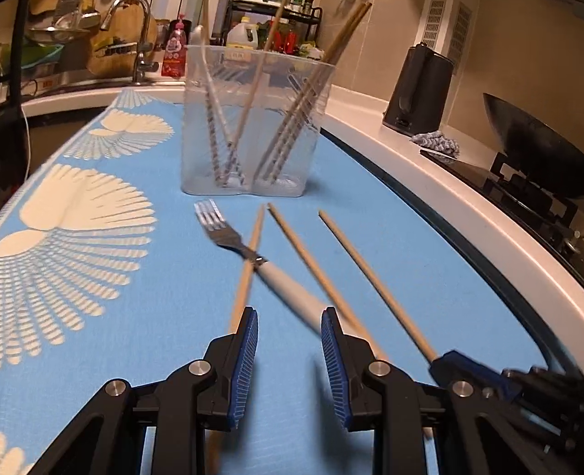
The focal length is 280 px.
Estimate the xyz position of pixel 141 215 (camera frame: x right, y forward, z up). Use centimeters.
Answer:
(-13.6, 22.8, 2.0)

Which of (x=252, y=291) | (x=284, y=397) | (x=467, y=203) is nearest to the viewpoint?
(x=284, y=397)

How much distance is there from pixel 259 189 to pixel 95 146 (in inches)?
10.37

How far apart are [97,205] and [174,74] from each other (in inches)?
39.46

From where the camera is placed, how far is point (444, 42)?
0.68 m

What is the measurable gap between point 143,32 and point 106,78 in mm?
260

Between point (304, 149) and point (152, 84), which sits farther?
point (152, 84)

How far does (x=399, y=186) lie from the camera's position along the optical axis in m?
0.40

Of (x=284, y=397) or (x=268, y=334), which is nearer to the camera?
(x=284, y=397)

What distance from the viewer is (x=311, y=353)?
0.15 meters

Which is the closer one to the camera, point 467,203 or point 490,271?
point 490,271

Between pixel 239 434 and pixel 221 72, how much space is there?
269 mm

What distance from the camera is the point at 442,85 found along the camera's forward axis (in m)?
0.56

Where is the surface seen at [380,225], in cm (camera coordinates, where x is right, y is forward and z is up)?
(9.9, 30.4, 1.3)

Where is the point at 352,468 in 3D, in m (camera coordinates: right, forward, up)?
(0.029, 0.098, -0.109)

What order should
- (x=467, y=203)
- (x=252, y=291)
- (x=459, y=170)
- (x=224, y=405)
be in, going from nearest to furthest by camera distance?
(x=224, y=405)
(x=252, y=291)
(x=467, y=203)
(x=459, y=170)

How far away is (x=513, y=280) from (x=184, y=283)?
0.32 meters

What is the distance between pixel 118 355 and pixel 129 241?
0.341ft

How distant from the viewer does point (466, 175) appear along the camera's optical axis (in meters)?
0.41

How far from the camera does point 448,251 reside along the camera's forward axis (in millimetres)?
293

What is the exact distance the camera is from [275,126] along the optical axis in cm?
26.8

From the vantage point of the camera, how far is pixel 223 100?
0.24 metres

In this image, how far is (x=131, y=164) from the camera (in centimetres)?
30.7
